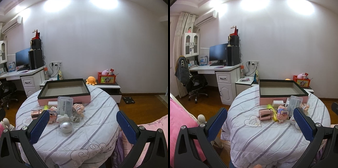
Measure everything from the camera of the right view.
Input: Find out if the white desk at pixel [215, 69] is farther than 200 centimeters from the camera
Output: no
Input: Need depth of the yellow highlighter at pixel [275, 117] from the camera.
Output: 29.4 centimeters
Input: Depth estimate for the white charger block at pixel [277, 103], please.
Output: 36.1 centimeters
Input: I'd like to know which is nearer the camera: the rose-gold cylinder at pixel [265, 114] or the point at [232, 68].
Output: the rose-gold cylinder at pixel [265, 114]
Input: Calculate the distance from the small doll at pixel [305, 107] to the rose-gold cylinder at pixel [265, 114].
Output: 19.1 centimeters
